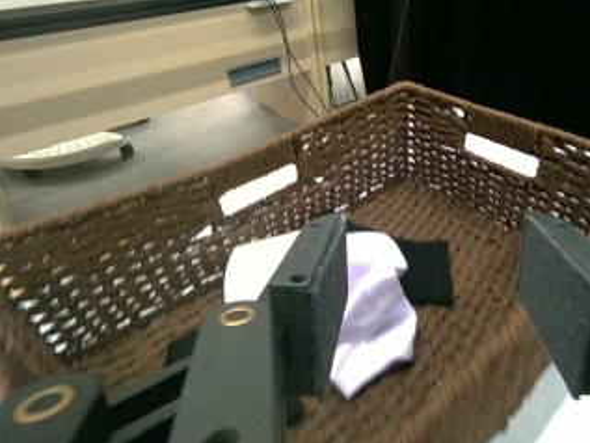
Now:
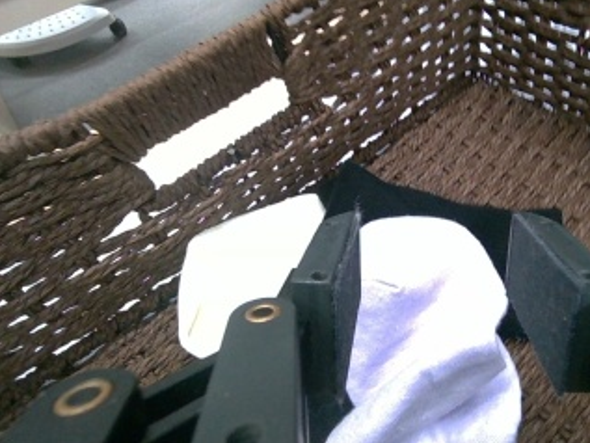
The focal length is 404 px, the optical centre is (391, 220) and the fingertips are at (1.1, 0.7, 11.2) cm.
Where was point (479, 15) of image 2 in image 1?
[406, 141]
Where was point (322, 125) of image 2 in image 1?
[314, 193]
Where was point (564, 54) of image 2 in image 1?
[451, 162]
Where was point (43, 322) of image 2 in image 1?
[149, 285]
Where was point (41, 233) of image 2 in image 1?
[167, 230]
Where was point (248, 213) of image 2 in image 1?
[266, 239]
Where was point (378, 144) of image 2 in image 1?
[345, 210]
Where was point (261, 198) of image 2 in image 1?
[274, 231]
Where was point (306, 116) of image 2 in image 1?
[305, 186]
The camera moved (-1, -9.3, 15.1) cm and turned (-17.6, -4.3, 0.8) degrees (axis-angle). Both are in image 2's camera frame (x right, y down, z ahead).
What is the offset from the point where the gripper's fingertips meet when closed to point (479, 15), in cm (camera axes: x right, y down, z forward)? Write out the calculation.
Match in image 1: (406, 141)
Lens distortion: small
With the camera's turn undone = (406, 141) rotated by (17.6, 4.3, -0.8) degrees = (438, -2)
Parallax in x = 438 - 479 = -41 px
Pixels from centre = 438 - 391 = 47 px
Depth = (focal length · move right - pixels from centre · move ahead) / parallax = (404 · (-1) - 47 · 15.1) / (-41) = (-404 - 709.7) / (-41) = -1113.7 / (-41) = 27.2 cm
Right of the camera = (x - centre x) · depth / focal length = (479 - 391) · 27.2 / 404 = 5.9 cm
Down from the camera = (y - centre y) · depth / focal length = (15 - 220) · 27.2 / 404 = -13.8 cm
From the fingertips = (right, down, depth) - fingertips = (5.9, -13.8, 27.2) - (1.1, 0.7, 11.2) = (4.8, -14.5, 16.0) cm
Between the fingers? no
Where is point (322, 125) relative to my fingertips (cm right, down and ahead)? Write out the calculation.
Match in image 1: (314, 193)
Lens distortion: small
With the camera's turn undone = (314, 193) rotated by (17.6, 4.3, -0.8) degrees = (340, 64)
Parallax in y = 64 - 125 = -61 px
Pixels from centre = 64 - 220 = -156 px
Depth = (focal length · move down - pixels from centre · move ahead) / parallax = (404 · (-9.3) - (-156) · 15.1) / (-61) = (-3757.2 - (-2355.6)) / (-61) = -1401.6 / (-61) = 23.0 cm
Right of the camera = (x - centre x) · depth / focal length = (322 - 391) · 23.0 / 404 = -3.9 cm
Down from the camera = (y - centre y) · depth / focal length = (125 - 220) · 23.0 / 404 = -5.4 cm
From the fingertips = (right, down, depth) - fingertips = (-3.9, -5.4, 23.0) - (1.1, 0.7, 11.2) = (-5.0, -6.1, 11.8) cm
Between the fingers? no
